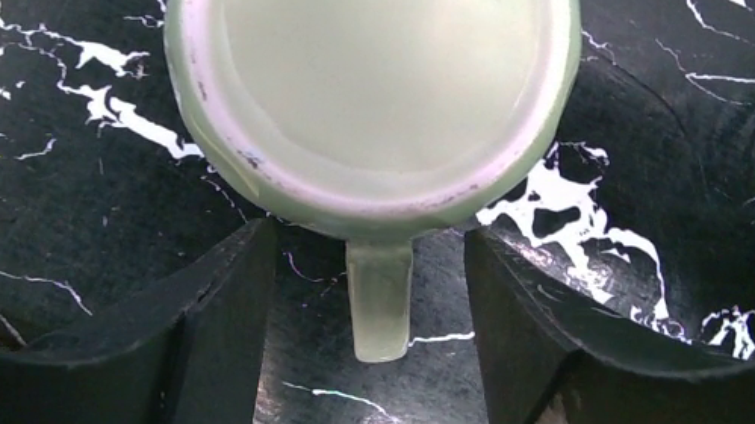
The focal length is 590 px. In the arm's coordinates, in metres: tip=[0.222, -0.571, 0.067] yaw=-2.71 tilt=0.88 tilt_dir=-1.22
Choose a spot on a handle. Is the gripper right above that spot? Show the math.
Handle: pixel (380, 264)
Going straight down, the gripper lands at: (372, 239)
Offset right in the picture ≈ 0.000 m
Offset up in the picture ≈ -0.002 m
Picture right, in the arm's axes = (cos(yaw), sin(yaw)) = (cos(-2.71), sin(-2.71)) = (-0.908, -0.418)
Picture up, in the arm's axes = (-sin(yaw), cos(yaw)) = (0.418, -0.908)
Move = offset right × picture right + offset up × picture up = 0.000 × (-0.908, -0.418) + (-0.002) × (0.418, -0.908) = (-0.001, 0.002) m
Target = tip + move = (0.222, -0.571) + (-0.001, 0.002) = (0.221, -0.569) m
Length of the move = √((-0.001)² + 0.002²) = 0.002 m
Lined up (within 0.02 m)? 0.002 < 0.02, so yes
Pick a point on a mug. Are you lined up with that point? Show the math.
Mug: pixel (372, 29)
Going straight down, the gripper lands at: (372, 239)
Offset right in the picture ≈ -0.004 m
Offset up in the picture ≈ 0.042 m
Picture right, in the arm's axes = (cos(yaw), sin(yaw)) = (cos(-2.71), sin(-2.71)) = (-0.908, -0.418)
Picture up, in the arm's axes = (-sin(yaw), cos(yaw)) = (0.418, -0.908)
Move = offset right × picture right + offset up × picture up = -0.004 × (-0.908, -0.418) + 0.042 × (0.418, -0.908) = (0.021, -0.036) m
Target = tip + move = (0.222, -0.571) + (0.021, -0.036) = (0.243, -0.607) m
Length of the move = √(0.021² + (-0.036)²) = 0.042 m
Lined up (within 0.02 m)? 0.042 ≥ 0.02, so no
